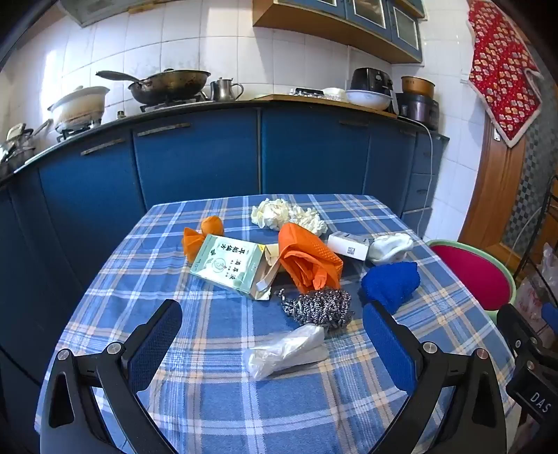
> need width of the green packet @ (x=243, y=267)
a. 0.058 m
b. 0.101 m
a
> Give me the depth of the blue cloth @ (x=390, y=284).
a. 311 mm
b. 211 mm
b
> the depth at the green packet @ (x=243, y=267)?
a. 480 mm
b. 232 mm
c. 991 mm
b
